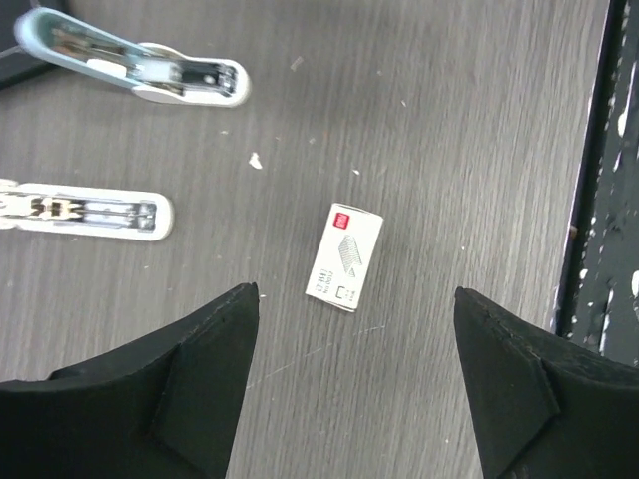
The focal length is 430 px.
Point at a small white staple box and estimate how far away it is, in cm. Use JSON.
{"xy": [351, 230], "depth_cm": 24.4}
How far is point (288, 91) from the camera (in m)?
0.26
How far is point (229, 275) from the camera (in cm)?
26.8
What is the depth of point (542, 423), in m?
0.08
